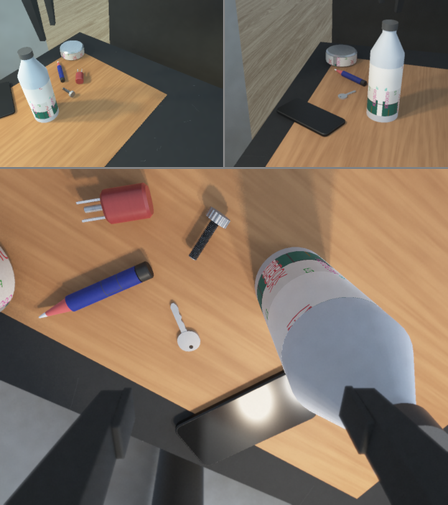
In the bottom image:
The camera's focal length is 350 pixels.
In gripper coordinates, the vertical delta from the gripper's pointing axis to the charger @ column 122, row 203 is 0.037m up.
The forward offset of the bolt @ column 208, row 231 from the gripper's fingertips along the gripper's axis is 0.197m.
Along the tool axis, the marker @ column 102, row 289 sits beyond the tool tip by 0.195m.
